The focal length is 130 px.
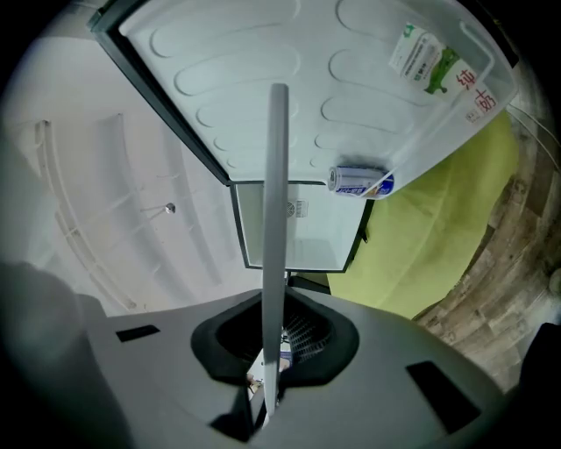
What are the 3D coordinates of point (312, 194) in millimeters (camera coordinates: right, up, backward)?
(157, 126, -600)

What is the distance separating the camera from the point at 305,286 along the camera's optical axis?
1.012 metres

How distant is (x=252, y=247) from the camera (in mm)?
602

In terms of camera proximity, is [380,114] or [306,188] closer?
[380,114]

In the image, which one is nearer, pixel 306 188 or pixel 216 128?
pixel 216 128

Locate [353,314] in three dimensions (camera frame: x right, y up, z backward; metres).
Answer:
(0.042, -0.052, -0.059)

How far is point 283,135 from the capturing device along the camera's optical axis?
2.35 inches

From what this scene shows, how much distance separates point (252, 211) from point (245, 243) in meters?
0.142

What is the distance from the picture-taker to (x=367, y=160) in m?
0.252

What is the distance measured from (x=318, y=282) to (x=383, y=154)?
104.2 centimetres

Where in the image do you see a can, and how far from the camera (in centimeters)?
(359, 181), 24.4 centimeters

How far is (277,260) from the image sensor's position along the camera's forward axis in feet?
0.202

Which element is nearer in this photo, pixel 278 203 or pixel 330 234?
pixel 278 203

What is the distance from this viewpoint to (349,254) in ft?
1.714

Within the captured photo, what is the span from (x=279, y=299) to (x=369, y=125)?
10.66 inches

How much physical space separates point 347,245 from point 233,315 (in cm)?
57.1

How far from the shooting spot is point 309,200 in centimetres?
61.5

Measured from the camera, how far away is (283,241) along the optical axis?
61 millimetres
